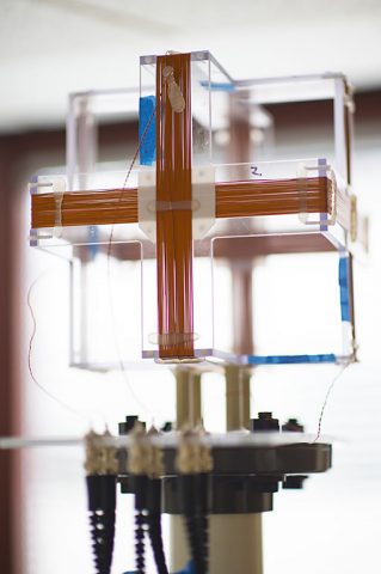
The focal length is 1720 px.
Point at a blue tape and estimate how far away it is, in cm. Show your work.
Location: (290, 359)
Edge pixels: (247, 360), (336, 358)
Size in the image = sqrt((336 - 247)^2 + (360 - 358)^2) = 89 px
True size: about 4.6 cm
Depth = focal length * true size / size in the image = 1720 * 4.6 / 89 = 88.9 cm
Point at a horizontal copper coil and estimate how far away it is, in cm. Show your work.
Location: (225, 201)
Edge pixels: (31, 211), (330, 194)
Size in the image = sqrt((330 - 31)^2 + (211 - 194)^2) = 299 px
True size: about 14.3 cm
Depth = focal length * true size / size in the image = 1720 * 14.3 / 299 = 82.3 cm
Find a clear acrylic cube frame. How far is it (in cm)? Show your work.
Location: (253, 243)
Edge pixels: (31, 243), (349, 214)
Size in the image = sqrt((349 - 31)^2 + (243 - 214)^2) = 319 px
True size: about 17.4 cm
Depth = focal length * true size / size in the image = 1720 * 17.4 / 319 = 93.8 cm
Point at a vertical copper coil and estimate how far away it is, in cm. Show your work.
Location: (178, 217)
Edge pixels: (173, 54), (176, 358)
Size in the image = sqrt((176 - 173)^2 + (358 - 54)^2) = 304 px
True size: about 14.5 cm
Depth = focal length * true size / size in the image = 1720 * 14.5 / 304 = 82.0 cm
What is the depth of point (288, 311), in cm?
99.2
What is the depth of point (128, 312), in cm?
96.3
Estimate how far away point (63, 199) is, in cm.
84.6
